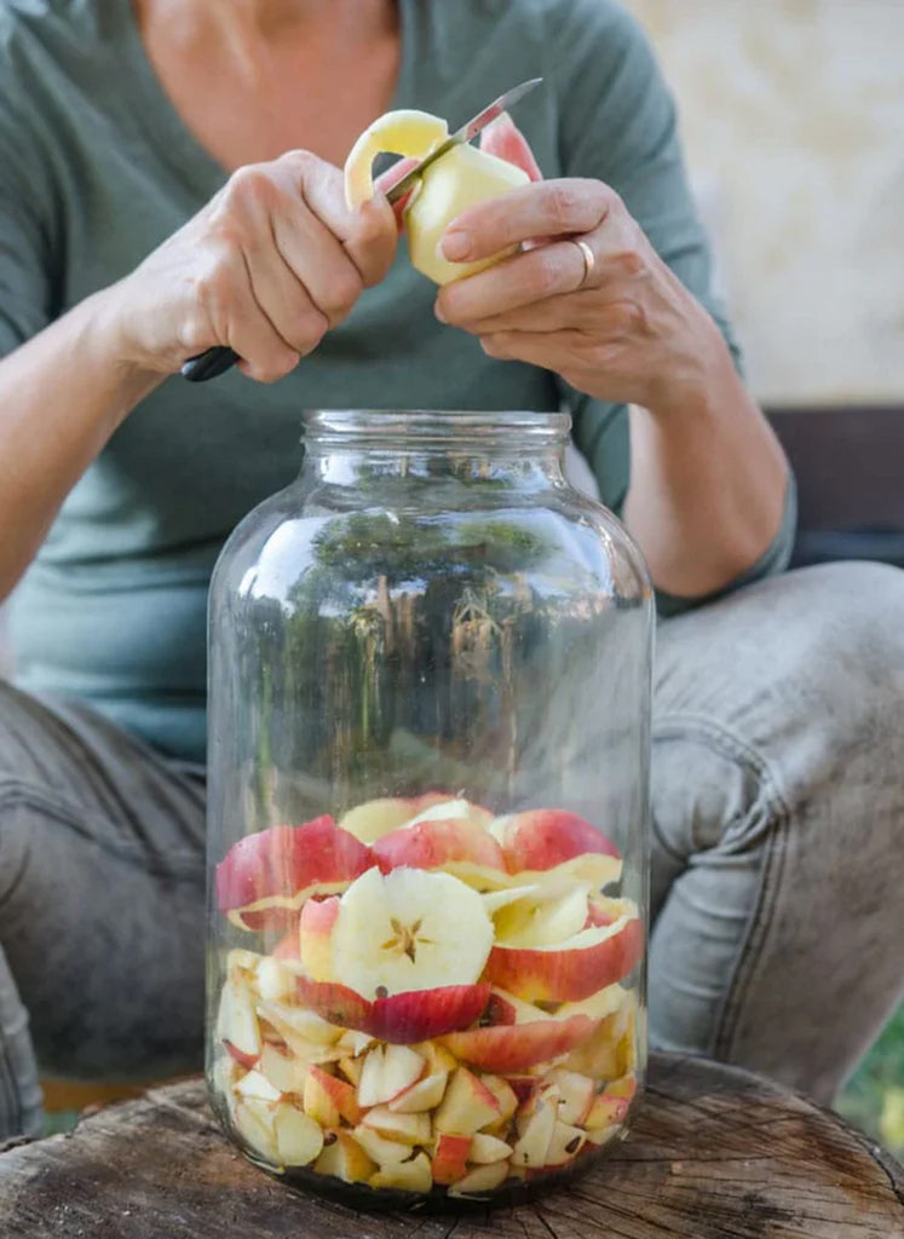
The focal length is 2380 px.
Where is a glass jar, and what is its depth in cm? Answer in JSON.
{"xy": [431, 814], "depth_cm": 87.0}
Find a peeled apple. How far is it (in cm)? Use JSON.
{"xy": [435, 188], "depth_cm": 89.8}
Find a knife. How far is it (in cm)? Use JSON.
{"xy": [393, 195], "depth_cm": 91.1}
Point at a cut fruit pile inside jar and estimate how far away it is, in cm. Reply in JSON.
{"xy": [430, 996], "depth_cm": 83.6}
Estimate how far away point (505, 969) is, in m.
0.845
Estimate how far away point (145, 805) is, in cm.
115.8
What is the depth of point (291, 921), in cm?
88.4
